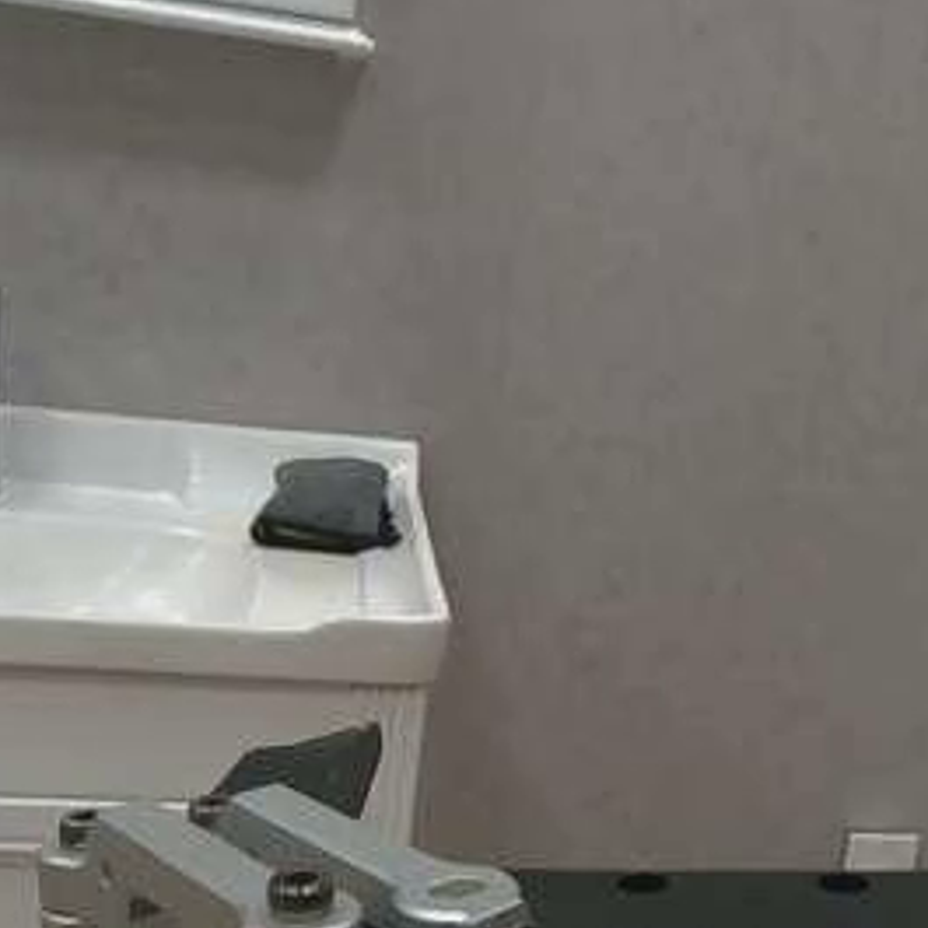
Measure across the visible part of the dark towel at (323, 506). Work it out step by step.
Actual span ≈ 10.5 cm
Edge pixels: (264, 506), (386, 506)
Apparent span = 386 − 264 = 122 px
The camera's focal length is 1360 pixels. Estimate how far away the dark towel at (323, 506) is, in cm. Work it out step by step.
Distance from the camera = focal length × actual span / apparent span = 1360 × 10.5 / 122 = 117.0 cm
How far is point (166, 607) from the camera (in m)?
1.11
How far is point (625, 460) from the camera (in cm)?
139.2
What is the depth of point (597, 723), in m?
1.44
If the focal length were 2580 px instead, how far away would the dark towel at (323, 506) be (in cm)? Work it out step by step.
Distance from the camera = focal length × actual span / apparent span = 2580 × 10.5 / 122 = 222.0 cm
